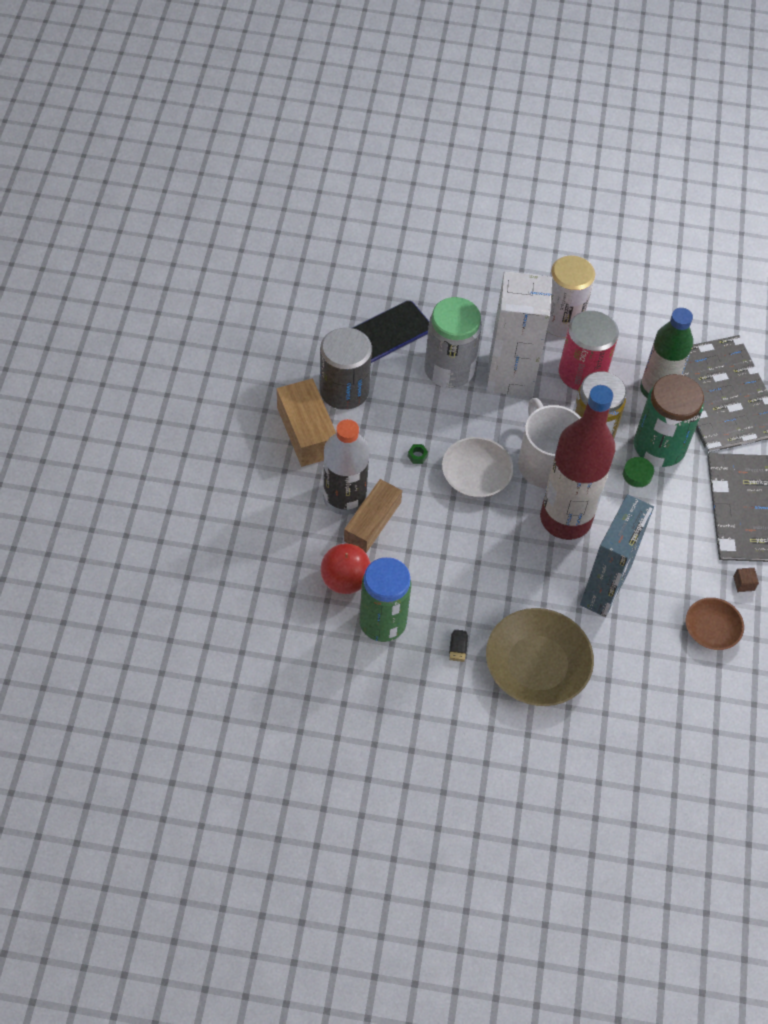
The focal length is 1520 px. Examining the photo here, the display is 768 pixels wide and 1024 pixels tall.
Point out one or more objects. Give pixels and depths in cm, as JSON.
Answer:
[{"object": "bottle", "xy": [579, 470], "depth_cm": 200.2}]

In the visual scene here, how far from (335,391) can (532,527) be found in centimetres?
34.8

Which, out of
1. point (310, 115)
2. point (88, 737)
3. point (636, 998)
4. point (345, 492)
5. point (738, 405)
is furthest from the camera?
point (310, 115)

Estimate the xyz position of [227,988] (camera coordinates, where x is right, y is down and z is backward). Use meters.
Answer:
(-0.187, 0.568, -1.811)

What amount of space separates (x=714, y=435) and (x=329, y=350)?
0.583 m

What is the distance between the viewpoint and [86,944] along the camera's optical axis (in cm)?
183.0

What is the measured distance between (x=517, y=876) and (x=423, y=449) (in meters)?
0.637

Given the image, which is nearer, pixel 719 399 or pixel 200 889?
pixel 200 889

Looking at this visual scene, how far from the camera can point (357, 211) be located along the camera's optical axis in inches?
96.70

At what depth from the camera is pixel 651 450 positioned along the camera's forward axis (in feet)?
7.199

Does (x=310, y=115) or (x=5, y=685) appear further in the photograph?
(x=310, y=115)

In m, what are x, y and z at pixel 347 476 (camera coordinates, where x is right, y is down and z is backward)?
(-0.050, -0.048, -2.072)

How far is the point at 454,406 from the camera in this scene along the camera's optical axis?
7.431 feet

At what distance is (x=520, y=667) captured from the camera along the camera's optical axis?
6.702 feet

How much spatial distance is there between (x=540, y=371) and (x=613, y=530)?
0.416 metres

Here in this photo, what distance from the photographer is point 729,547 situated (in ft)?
7.051

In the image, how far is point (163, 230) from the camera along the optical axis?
2.417m

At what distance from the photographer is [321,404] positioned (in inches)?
86.40
